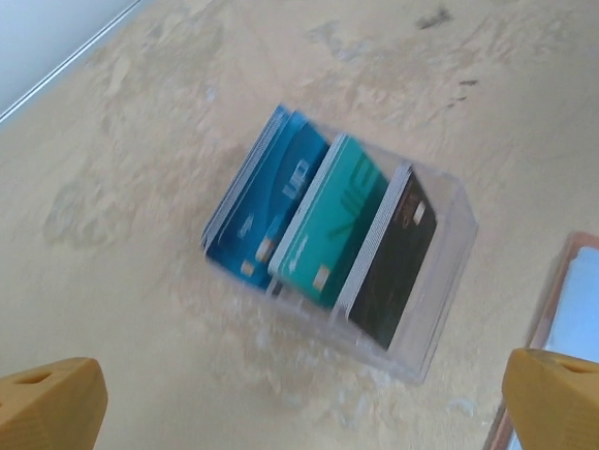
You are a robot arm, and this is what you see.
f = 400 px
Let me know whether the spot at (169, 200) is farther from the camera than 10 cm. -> Yes.
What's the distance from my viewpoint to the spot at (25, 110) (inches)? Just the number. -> 15.2
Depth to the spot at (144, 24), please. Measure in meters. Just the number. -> 0.407
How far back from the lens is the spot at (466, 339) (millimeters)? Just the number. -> 226
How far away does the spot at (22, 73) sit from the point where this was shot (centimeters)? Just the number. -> 45.7
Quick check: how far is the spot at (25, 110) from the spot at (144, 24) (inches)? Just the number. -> 5.7
